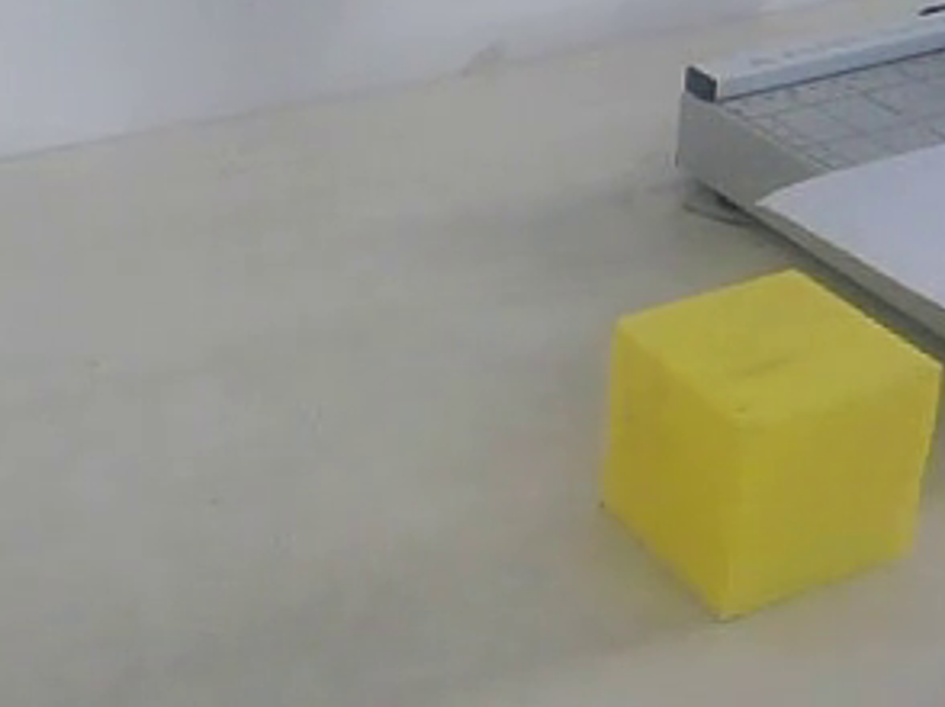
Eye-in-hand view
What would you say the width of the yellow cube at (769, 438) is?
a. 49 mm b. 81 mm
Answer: b.
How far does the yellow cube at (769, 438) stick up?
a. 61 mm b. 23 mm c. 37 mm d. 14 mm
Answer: a.
